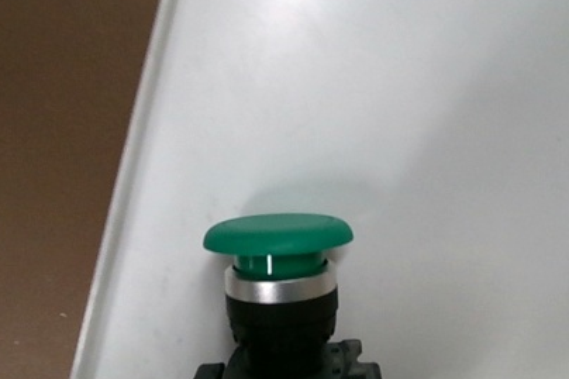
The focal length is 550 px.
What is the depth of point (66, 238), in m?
0.24
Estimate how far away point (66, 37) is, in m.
0.23
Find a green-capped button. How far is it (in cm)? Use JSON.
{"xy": [272, 245], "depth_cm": 13.1}
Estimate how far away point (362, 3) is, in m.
0.16
